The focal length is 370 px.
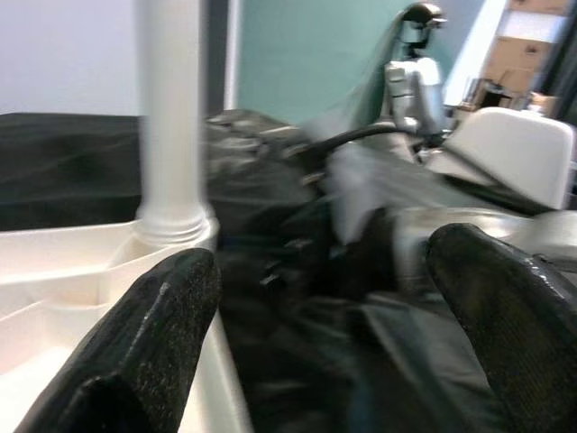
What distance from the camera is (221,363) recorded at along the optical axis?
0.185 meters

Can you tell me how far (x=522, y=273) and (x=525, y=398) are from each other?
0.074ft

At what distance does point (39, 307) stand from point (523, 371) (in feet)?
0.717

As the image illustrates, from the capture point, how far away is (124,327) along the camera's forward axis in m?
0.063

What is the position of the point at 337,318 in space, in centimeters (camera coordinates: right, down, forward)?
(3.3, 6.8, 25.2)

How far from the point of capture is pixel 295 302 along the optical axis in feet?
0.848

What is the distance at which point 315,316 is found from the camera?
0.251 metres

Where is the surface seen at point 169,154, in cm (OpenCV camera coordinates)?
(-7.8, -4.2, 24.3)

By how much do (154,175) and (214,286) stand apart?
0.578ft

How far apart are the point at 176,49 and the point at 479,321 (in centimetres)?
21.6

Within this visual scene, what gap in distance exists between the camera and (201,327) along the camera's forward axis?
0.085m

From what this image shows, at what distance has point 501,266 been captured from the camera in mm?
76

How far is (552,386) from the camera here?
0.063 meters

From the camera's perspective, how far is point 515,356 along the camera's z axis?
71 mm

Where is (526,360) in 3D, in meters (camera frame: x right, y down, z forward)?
(0.044, 0.026, 0.068)

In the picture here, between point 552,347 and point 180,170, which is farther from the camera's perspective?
point 180,170

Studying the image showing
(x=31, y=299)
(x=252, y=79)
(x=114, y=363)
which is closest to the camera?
(x=114, y=363)

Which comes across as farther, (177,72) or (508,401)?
(177,72)

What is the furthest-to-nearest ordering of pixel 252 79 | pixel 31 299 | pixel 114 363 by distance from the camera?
pixel 252 79 > pixel 31 299 > pixel 114 363

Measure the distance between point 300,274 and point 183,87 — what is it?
0.509 feet

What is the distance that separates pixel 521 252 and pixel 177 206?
0.221 meters

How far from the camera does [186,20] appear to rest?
21.8 centimetres

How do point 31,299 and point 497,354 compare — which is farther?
point 31,299
